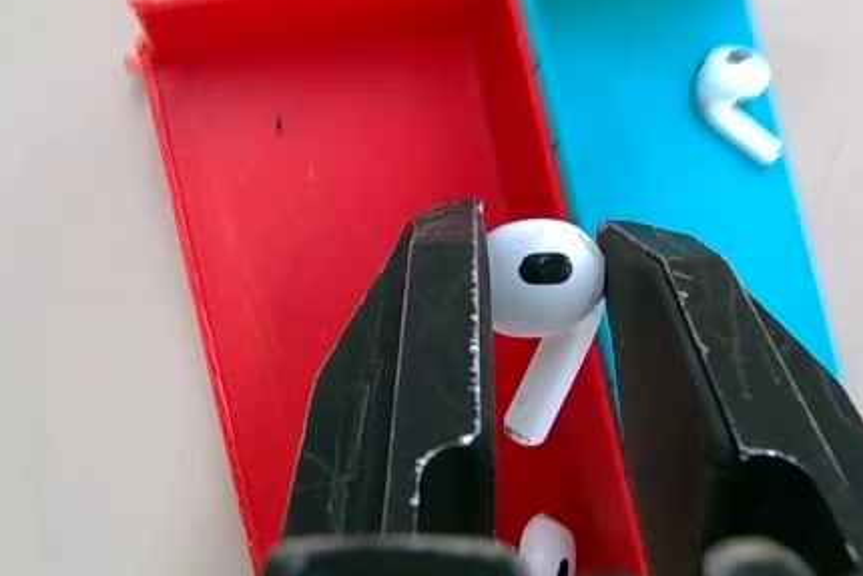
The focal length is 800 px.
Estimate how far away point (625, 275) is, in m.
0.09
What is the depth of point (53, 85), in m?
0.16
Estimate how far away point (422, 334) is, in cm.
6.9
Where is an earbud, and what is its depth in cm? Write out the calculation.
Position in the image: (733, 77)
Opposite edges: (728, 47), (743, 151)
Apparent size = sqrt((743 - 728)**2 + (151 - 47)**2) = 105 px
Real size ~ 2.5 cm
Distance = focal length * real size / apparent size = 800 * 2.5 / 105 = 19.0 cm
